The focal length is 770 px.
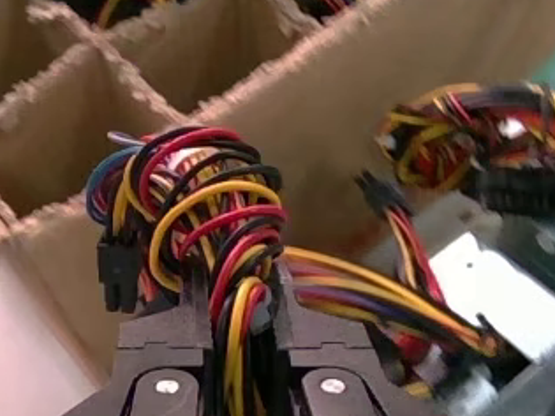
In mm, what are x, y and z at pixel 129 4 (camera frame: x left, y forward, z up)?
(91, 471, 123)

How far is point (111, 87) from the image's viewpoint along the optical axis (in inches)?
16.42

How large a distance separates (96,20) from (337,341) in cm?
38.1

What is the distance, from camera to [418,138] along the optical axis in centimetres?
39.2

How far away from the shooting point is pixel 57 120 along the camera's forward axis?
0.412m

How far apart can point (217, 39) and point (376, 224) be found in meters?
0.149

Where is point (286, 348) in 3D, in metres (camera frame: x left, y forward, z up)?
(-0.001, 0.127, -0.023)

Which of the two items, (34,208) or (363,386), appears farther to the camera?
(34,208)

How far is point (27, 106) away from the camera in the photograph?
394mm

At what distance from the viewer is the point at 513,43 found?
1.612ft

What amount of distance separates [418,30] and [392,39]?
20 millimetres

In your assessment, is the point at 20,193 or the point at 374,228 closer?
the point at 20,193

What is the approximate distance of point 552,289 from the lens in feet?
1.203

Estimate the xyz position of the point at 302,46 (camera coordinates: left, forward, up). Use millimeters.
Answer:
(-11, 382, 77)

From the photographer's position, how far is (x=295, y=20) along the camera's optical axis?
1.386 ft

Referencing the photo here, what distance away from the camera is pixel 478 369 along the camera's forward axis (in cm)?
32.3

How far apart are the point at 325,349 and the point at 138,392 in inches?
1.30

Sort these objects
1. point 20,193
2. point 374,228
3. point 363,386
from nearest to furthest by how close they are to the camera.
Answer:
1. point 363,386
2. point 20,193
3. point 374,228

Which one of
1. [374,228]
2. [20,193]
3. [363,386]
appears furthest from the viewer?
[374,228]

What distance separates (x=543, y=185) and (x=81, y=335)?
9.03 inches

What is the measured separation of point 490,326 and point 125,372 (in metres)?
0.241

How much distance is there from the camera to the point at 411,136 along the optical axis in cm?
39.5
